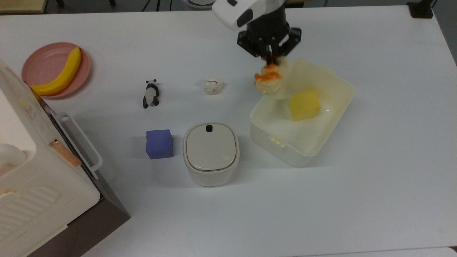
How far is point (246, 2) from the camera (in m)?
0.510
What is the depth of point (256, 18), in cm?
55.4
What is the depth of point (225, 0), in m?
0.530
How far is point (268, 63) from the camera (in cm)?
69.5
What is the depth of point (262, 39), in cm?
62.2
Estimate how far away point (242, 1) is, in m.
0.513
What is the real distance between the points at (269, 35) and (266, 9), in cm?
9.7
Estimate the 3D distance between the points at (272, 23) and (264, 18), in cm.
2.0
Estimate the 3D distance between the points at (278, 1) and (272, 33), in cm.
6.7
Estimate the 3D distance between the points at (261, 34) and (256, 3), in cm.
8.3
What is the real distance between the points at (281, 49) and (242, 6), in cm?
17.6
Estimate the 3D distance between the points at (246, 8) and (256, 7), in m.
0.020
